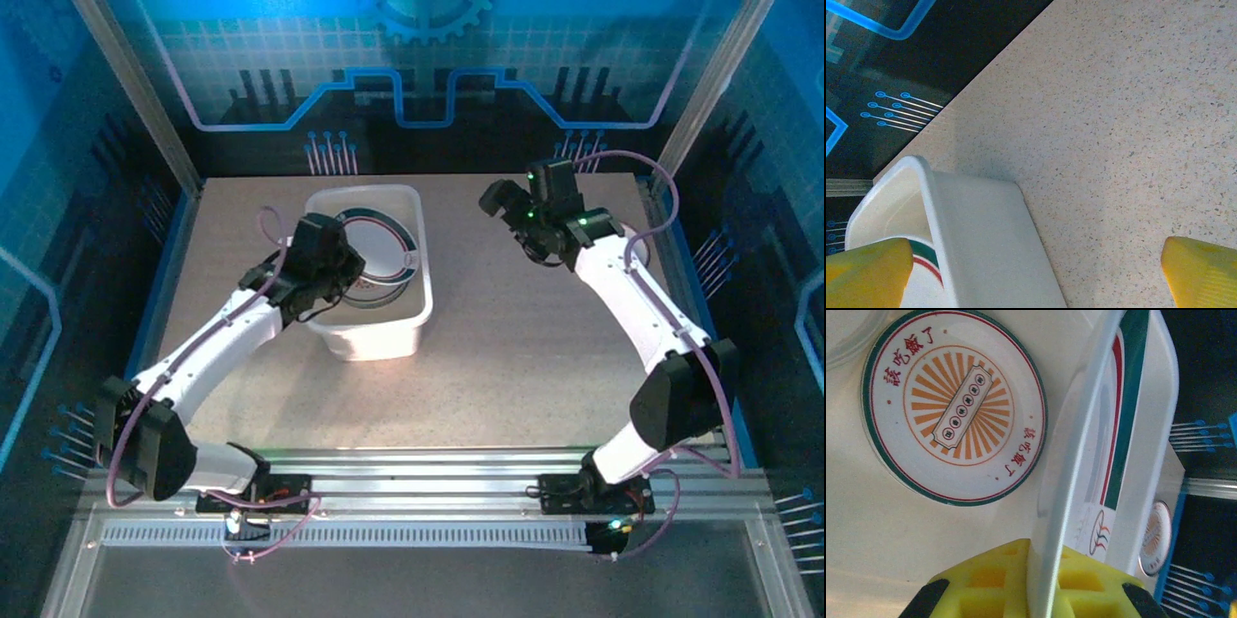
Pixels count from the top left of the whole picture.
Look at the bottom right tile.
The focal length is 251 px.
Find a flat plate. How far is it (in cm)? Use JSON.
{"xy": [954, 407], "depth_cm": 23.1}
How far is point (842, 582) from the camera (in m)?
0.214
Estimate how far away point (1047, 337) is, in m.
0.250
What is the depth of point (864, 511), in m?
0.223
